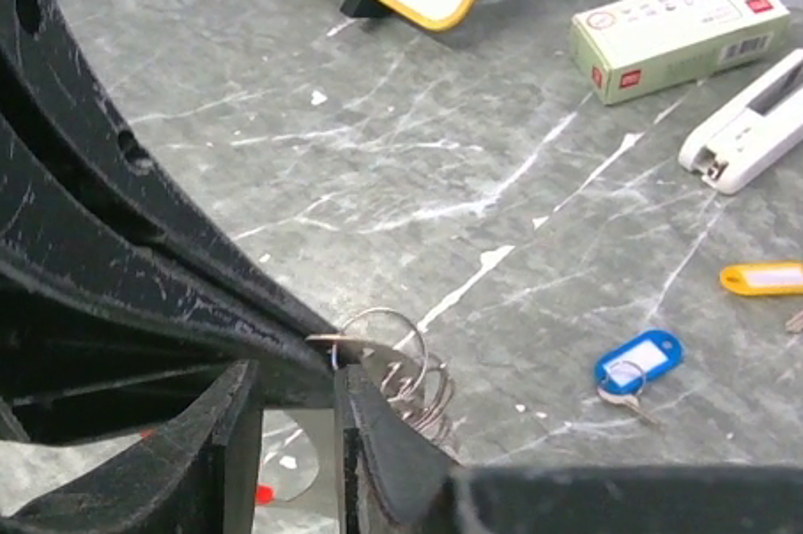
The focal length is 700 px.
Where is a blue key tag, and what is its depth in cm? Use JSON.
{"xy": [655, 352], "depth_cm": 35.4}
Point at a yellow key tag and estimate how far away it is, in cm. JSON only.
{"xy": [749, 278], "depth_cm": 36.3}
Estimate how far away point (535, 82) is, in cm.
46.5
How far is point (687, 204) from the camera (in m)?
0.40
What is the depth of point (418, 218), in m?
0.42
